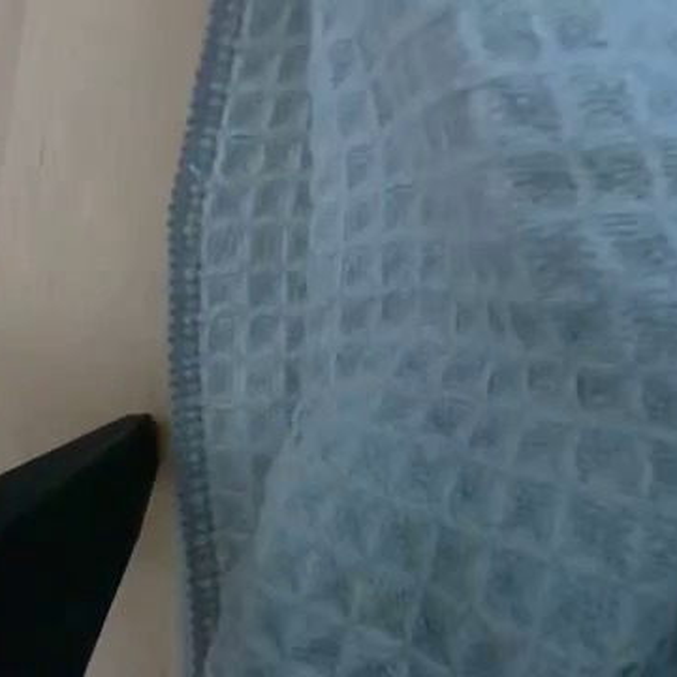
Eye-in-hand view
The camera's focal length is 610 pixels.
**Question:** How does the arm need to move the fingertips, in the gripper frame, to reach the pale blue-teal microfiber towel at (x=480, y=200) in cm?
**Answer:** Right 1.0 cm, up 4.7 cm, back 2.3 cm

